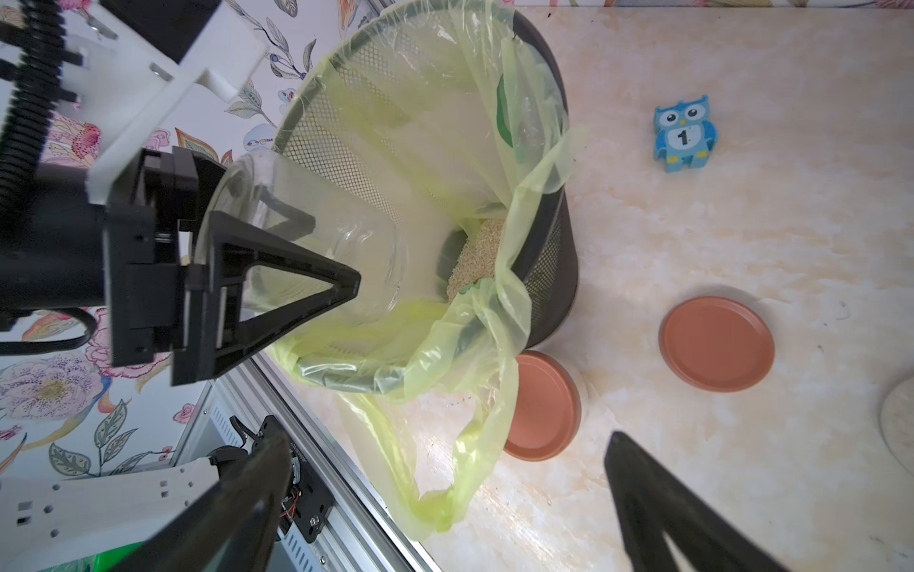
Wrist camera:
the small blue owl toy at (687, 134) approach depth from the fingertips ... 307 millimeters
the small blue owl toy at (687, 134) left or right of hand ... right
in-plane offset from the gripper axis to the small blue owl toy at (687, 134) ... right: 255 millimeters; up: 60 millimeters
